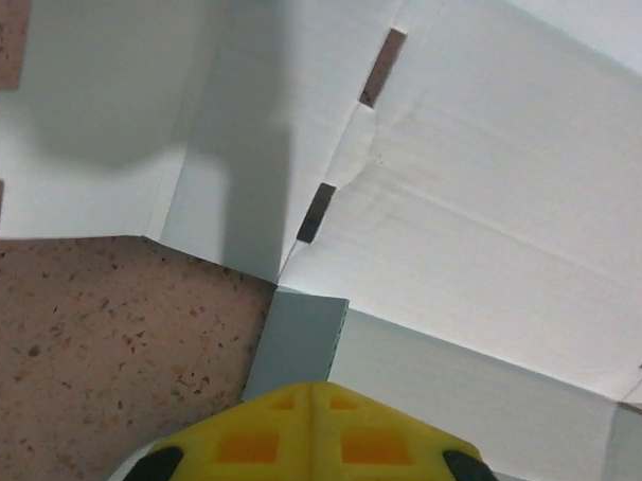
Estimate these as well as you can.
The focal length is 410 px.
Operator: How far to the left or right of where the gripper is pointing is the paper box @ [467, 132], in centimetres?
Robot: 4.8 to the right
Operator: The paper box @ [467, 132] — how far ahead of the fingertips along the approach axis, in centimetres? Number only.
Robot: 6.6
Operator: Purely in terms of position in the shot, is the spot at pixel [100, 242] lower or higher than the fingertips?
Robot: higher
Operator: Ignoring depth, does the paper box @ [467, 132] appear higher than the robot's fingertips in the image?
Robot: yes
